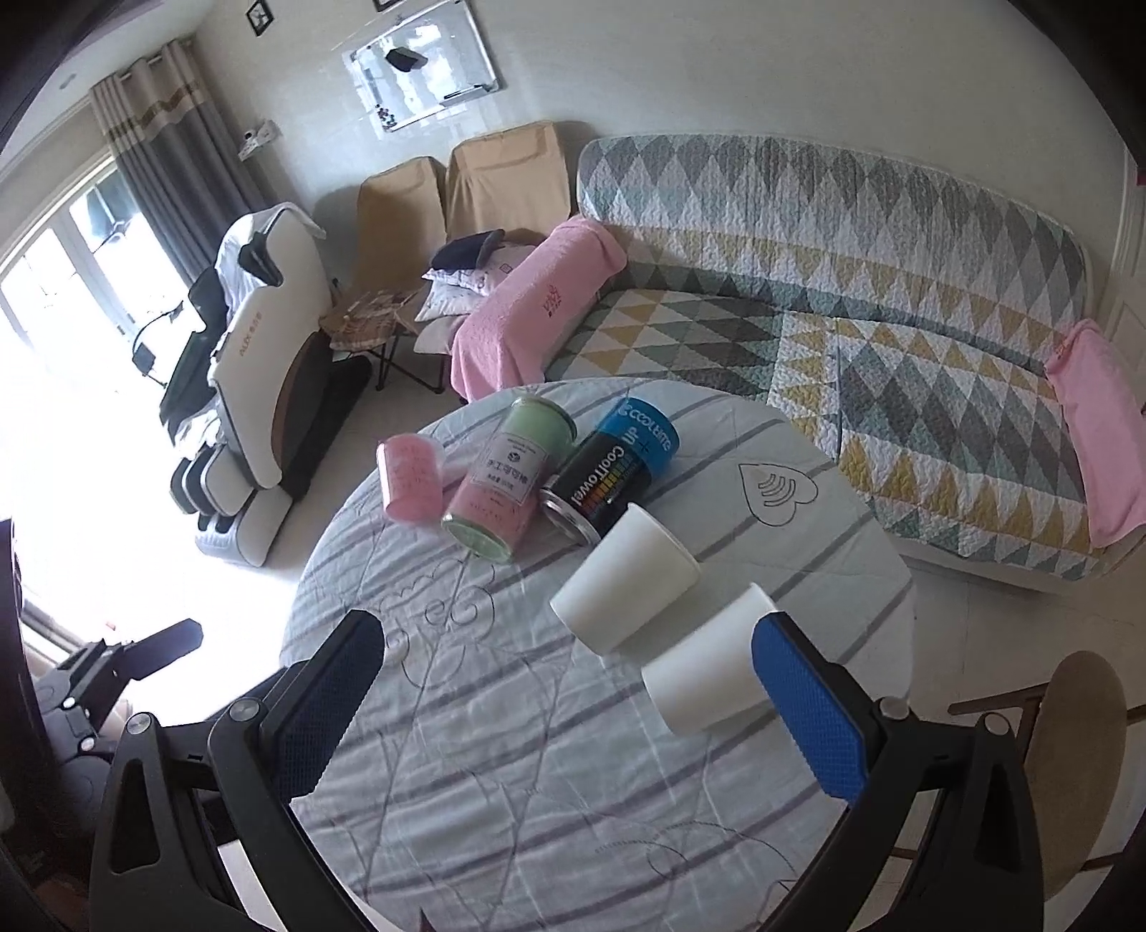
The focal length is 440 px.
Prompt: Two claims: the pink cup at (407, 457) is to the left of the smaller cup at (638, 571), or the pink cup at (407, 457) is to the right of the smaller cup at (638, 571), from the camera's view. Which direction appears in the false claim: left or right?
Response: right

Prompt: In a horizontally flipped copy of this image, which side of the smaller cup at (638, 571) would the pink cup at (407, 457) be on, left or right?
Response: right

